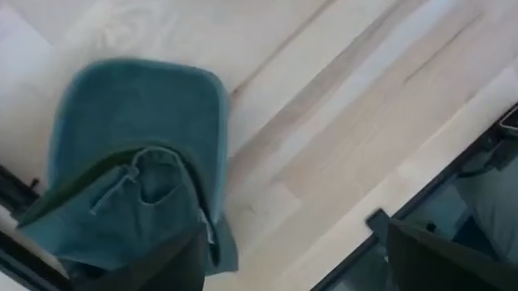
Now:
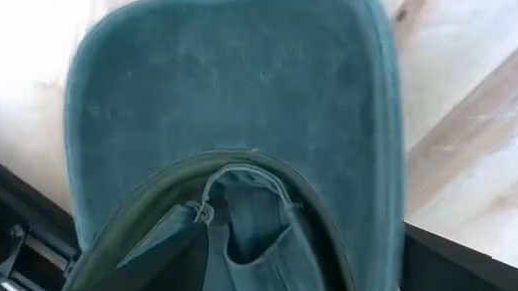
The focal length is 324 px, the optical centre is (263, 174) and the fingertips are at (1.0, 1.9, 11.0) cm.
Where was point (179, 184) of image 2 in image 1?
[115, 156]
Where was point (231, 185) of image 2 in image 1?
[147, 159]
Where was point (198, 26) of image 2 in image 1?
[143, 76]
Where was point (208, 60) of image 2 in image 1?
[144, 92]
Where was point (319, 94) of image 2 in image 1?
[197, 116]
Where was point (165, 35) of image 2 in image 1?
[125, 77]
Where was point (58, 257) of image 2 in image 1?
[5, 204]
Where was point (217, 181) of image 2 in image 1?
[141, 155]
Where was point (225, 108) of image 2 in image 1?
[150, 117]
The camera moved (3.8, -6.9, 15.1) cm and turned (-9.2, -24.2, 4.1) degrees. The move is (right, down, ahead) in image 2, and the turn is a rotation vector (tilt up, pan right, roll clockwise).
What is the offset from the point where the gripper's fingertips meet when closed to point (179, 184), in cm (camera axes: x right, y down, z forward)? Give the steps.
In image 1: (115, 156)
Lens distortion: small
With the camera's turn undone = (115, 156) rotated by (9.2, 24.2, -4.1) degrees = (257, 112)
Parallax in x = 257 - 179 = 78 px
Pixels from centre = 257 - 263 = -6 px
Depth = (focal length * move right - pixels from centre * move ahead) / parallax = (324 * 3.8 - (-6) * 15.1) / 78 = (1231.2 - (-90.6)) / 78 = 1321.8 / 78 = 16.9 cm
Right of the camera = (x - centre x) * depth / focal length = (179 - 263) * 16.9 / 324 = -4.4 cm
Down from the camera = (y - centre y) * depth / focal length = (184 - 174) * 16.9 / 324 = 0.5 cm
Offset = (right, down, depth) - fingertips = (-4.4, 0.5, 16.9) - (1.0, 1.9, 11.0) = (-5.4, -1.4, 5.9) cm
Is that point where the fingertips would close? no
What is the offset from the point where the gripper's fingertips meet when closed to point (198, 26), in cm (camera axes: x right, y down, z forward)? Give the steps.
In image 1: (143, 76)
Lens distortion: small
With the camera's turn undone = (143, 76) rotated by (9.2, 24.2, -4.1) degrees = (274, 28)
Parallax in x = 274 - 198 = 76 px
Pixels from centre = 274 - 263 = 11 px
Depth = (focal length * move right - pixels from centre * move ahead) / parallax = (324 * 3.8 - 11 * 15.1) / 76 = (1231.2 - 166.1) / 76 = 1065.1 / 76 = 14.0 cm
Right of the camera = (x - centre x) * depth / focal length = (198 - 263) * 14.0 / 324 = -2.8 cm
Down from the camera = (y - centre y) * depth / focal length = (26 - 174) * 14.0 / 324 = -6.4 cm
Offset = (right, down, depth) - fingertips = (-2.8, -6.4, 14.0) - (1.0, 1.9, 11.0) = (-3.8, -8.3, 3.0) cm
Is that point where the fingertips would close? no
